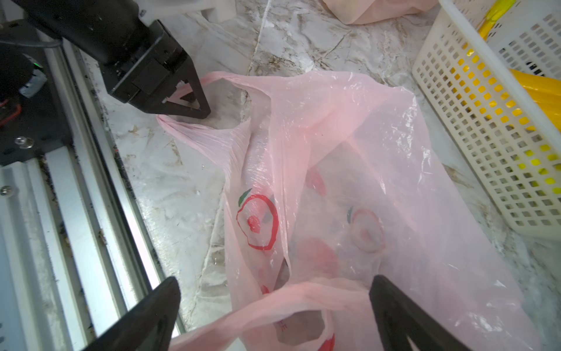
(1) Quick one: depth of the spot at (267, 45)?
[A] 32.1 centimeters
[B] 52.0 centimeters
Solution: A
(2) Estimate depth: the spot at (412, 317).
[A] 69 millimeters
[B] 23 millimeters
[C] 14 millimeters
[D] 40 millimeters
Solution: A
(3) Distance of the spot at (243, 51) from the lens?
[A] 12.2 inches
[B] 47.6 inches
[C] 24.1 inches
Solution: A
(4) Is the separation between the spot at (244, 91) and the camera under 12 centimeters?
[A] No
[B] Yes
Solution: A
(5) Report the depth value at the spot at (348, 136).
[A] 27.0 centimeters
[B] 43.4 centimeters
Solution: A
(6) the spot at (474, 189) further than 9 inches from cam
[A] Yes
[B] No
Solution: A
